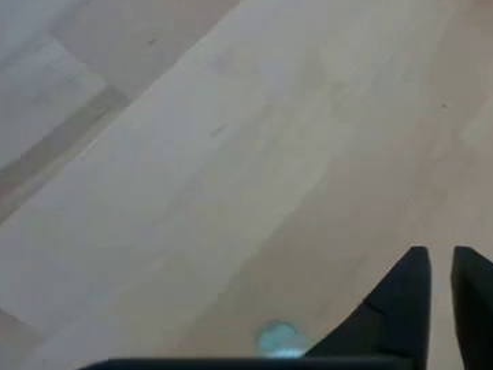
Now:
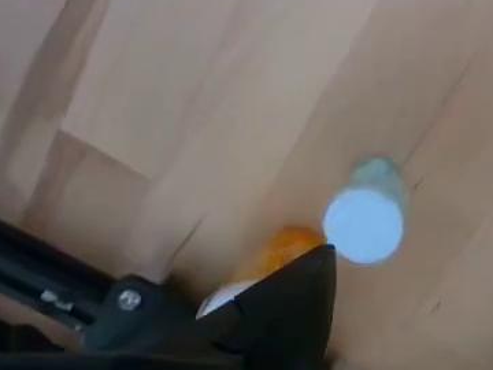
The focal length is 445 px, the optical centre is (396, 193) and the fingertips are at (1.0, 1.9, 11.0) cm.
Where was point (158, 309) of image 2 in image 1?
out of view
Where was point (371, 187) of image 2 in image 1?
[291, 345]
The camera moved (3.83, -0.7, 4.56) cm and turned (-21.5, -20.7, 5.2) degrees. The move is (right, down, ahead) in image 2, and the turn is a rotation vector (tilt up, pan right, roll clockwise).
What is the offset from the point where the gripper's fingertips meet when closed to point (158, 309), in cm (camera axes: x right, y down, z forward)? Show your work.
In image 1: out of view, so can't triangulate
Depth ≈ 20.2 cm
Right of the camera ≈ -11.0 cm
Down from the camera ≈ 5.3 cm
Offset = (right, down, depth) - fingertips = (-11.0, 5.3, 20.2) - (1.0, 1.9, 11.0) = (-12.0, 3.4, 9.2) cm
Is that point where the fingertips would close? no
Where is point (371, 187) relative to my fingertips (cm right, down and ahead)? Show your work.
In image 1: (291, 345)
Lens distortion: small
With the camera's turn undone = (291, 345) rotated by (21.5, 20.7, -5.2) degrees = (463, 171)
Shift in x = 463 - 371 = 92 px
Pixels from centre = 463 - 396 = 67 px
Depth = (focal length * move right - pixels from centre * move ahead) / shift = (445 * 3.83 - 67 * 4.56) / 92 = (1704.35 - 305.52) / 92 = 1398.83 / 92 = 15.2 cm
Right of the camera = (x - centre x) * depth / focal length = (371 - 396) * 15.2 / 445 = -0.9 cm
Down from the camera = (y - centre y) * depth / focal length = (187 - 193) * 15.2 / 445 = -0.2 cm
Offset = (right, down, depth) - fingertips = (-0.9, -0.2, 15.2) - (1.0, 1.9, 11.0) = (-1.9, -2.1, 4.2) cm
Is that point where the fingertips would close? no
